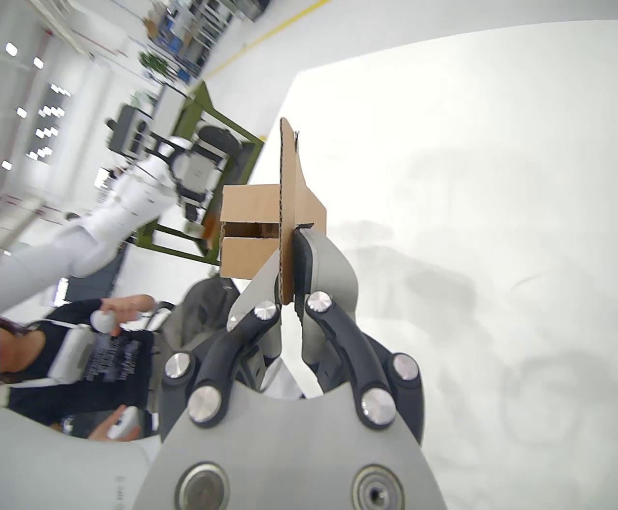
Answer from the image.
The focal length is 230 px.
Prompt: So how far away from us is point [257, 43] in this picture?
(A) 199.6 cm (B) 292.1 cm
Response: B

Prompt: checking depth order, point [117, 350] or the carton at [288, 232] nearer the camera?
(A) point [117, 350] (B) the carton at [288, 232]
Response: B

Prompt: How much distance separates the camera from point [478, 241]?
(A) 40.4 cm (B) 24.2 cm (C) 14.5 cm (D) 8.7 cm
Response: B

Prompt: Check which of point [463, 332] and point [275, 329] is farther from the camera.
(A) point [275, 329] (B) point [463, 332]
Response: B

